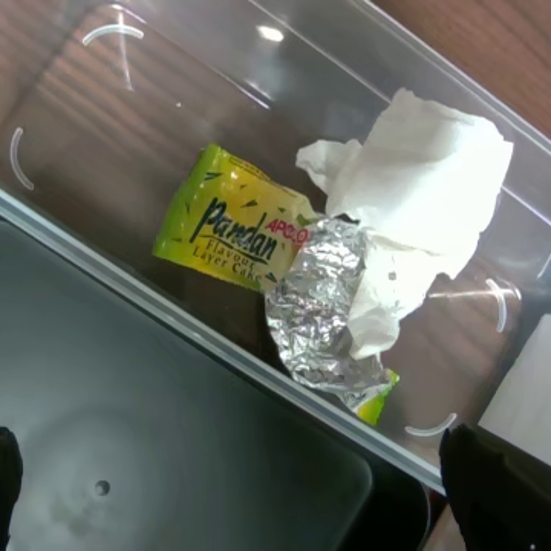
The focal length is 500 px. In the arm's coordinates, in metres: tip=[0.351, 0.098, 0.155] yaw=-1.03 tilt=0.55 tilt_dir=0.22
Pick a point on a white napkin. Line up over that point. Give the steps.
White napkin: at (410, 182)
Where the gripper would land: (170, 362)
Gap right in the picture ~ 0.091 m
Gap up in the picture ~ 0.080 m
Picture right, in the arm's axes = (cos(yaw), sin(yaw)) = (cos(-1.03), sin(-1.03)) = (0.515, -0.857)
Picture up, in the arm's axes = (-sin(yaw), cos(yaw)) = (0.857, 0.515)
Move = gap right * picture right + gap up * picture up = 0.091 * (0.515, -0.857) + 0.080 * (0.857, 0.515) = (0.115, -0.037) m
Target = tip + move = (0.351, 0.098) + (0.115, -0.037) = (0.466, 0.061) m
Length of the move = sqrt(0.115**2 + (-0.037)**2) = 0.121 m
Lined up before moving (within 0.02 m)? 0.121 >= 0.02, so no
